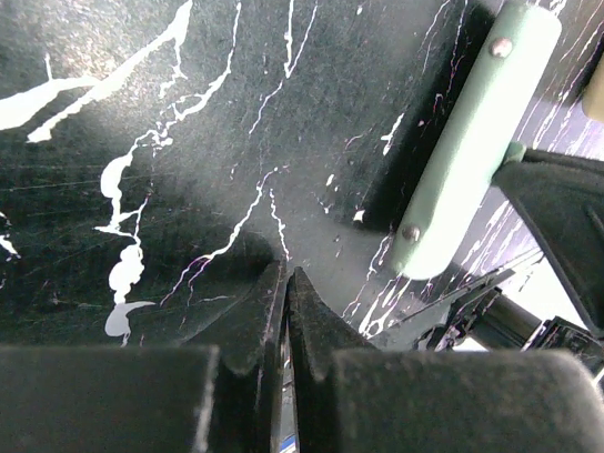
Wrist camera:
Tell me if the spot at pixel (204,333) is farther away than the spot at pixel (442,224). Yes or no? no
Does the camera see the spot at pixel (373,323) from a shorter distance than the spot at pixel (534,193)? Yes or no? no
Can you tell how far the spot at pixel (144,275) is from the camera, in millimeters? Use a full sentence. Looking through the camera, the spot at pixel (144,275) is about 107mm away.
Which has the lower depth value, the spot at pixel (326,188) or the spot at pixel (179,169)? Use a full sentence. Of the spot at pixel (326,188) and the spot at pixel (179,169), the camera is closer to the spot at pixel (179,169).
